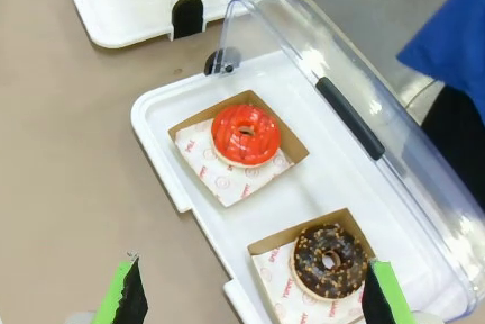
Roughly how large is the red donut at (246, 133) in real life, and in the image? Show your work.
Real size ≈ 8.8 cm
Opposite edges: (212, 135), (280, 135)
Apparent size = 280 − 212 = 68 px
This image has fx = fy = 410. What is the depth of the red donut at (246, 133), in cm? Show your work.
Depth = focal length × real size ÷ apparent size = 410 × 8.8 ÷ 68 = 53.1 cm
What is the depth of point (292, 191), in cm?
53.1
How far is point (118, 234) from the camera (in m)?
0.467
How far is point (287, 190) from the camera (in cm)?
52.9
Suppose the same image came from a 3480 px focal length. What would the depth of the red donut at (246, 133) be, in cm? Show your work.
Depth = focal length × real size ÷ apparent size = 3480 × 8.8 ÷ 68 = 450.4 cm
